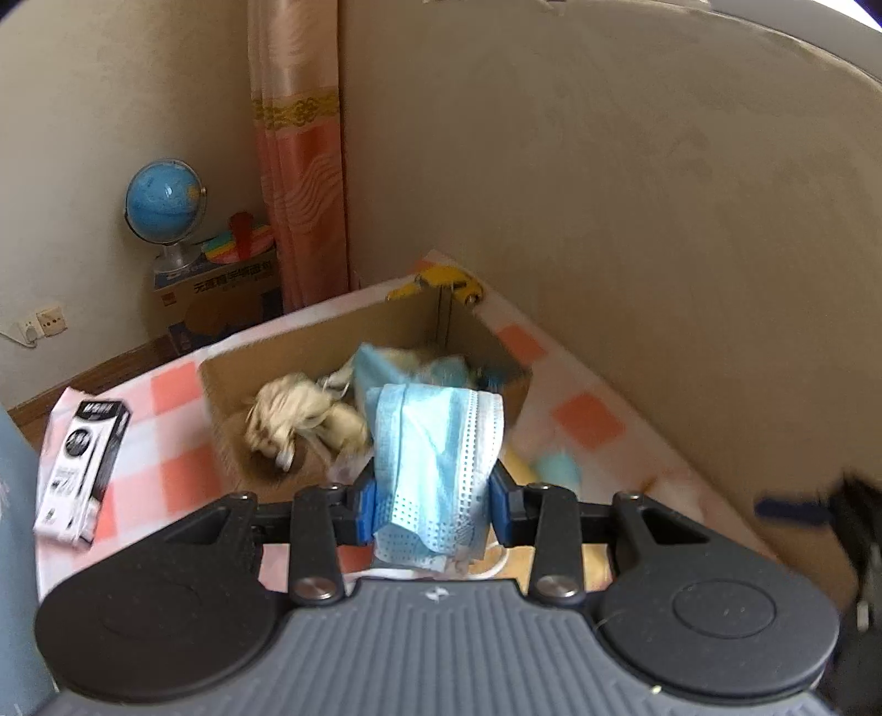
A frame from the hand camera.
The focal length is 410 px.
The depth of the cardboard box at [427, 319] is 39.0 cm.
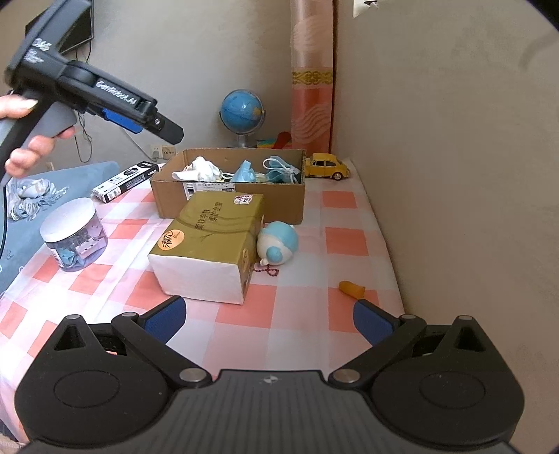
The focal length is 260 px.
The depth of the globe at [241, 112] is 105.0 cm.
